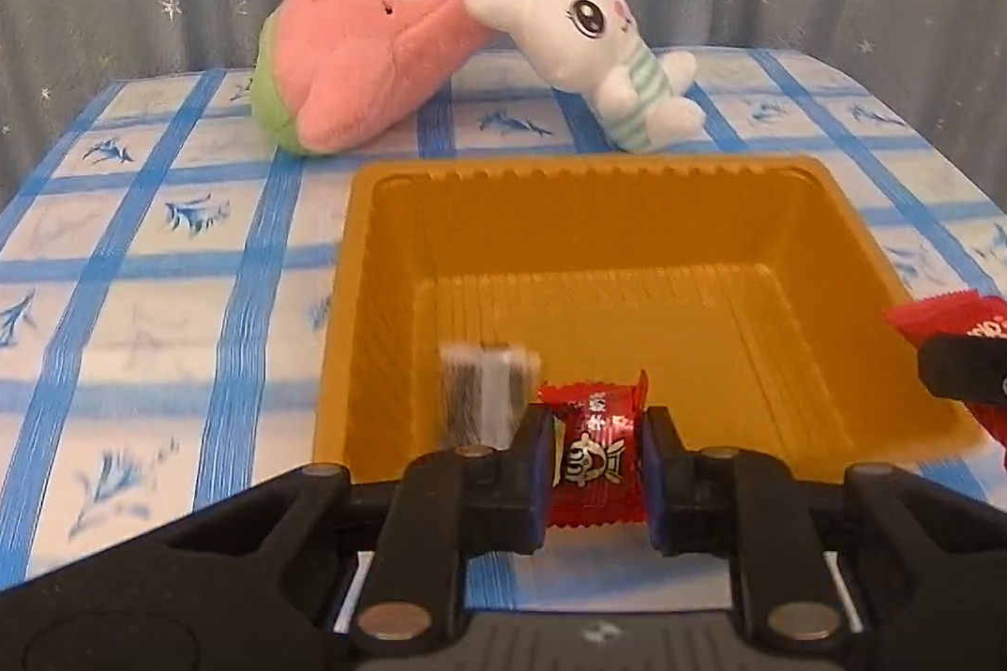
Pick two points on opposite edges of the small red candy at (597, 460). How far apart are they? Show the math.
Actual size ≈ 3.2 cm
Edges: (593, 383), (601, 526)
Size in pixels = √((601 − 593)² + (526 − 383)²) = 143 px
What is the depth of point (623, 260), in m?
0.41
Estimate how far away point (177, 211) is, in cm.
42.4
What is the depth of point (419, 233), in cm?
37.6
